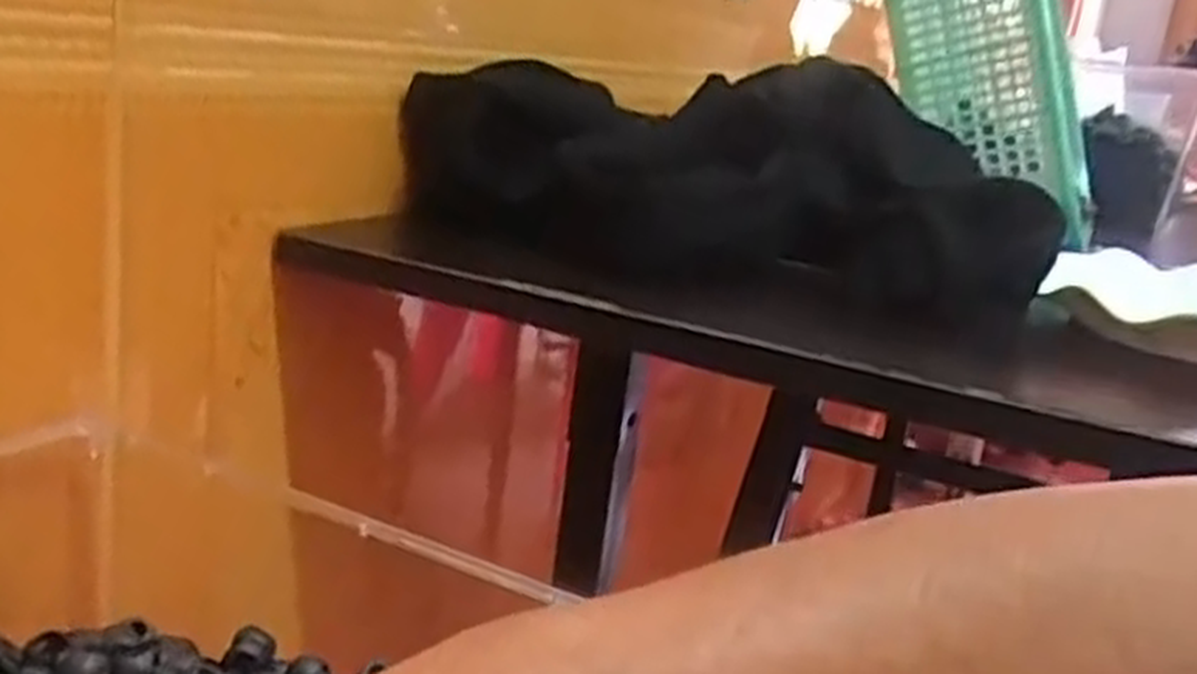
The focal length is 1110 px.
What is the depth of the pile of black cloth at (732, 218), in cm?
57.2
